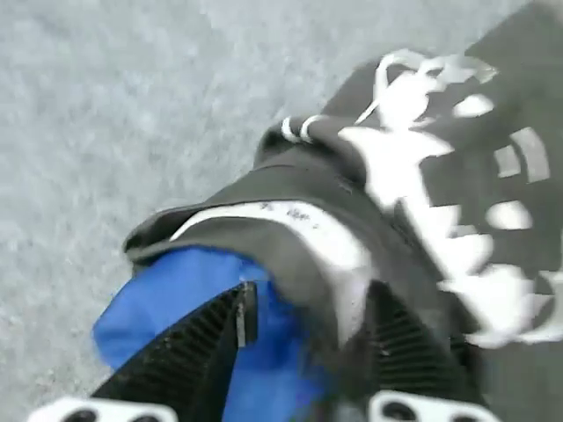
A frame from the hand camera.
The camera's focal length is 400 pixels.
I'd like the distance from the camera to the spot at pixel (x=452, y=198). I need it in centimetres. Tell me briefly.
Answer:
Roughly 24.1 centimeters.
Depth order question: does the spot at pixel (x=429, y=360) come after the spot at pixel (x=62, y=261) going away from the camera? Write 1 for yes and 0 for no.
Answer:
0
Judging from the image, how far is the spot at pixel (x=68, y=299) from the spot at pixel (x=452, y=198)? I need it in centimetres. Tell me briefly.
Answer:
Approximately 21.6 centimeters.
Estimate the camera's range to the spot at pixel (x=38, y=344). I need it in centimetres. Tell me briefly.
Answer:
Looks like 18.8 centimeters.
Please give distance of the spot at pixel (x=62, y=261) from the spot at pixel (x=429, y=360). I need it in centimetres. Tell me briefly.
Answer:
About 16.6 centimeters apart.
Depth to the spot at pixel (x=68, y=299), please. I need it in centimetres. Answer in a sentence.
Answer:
The depth is 18.9 centimeters.
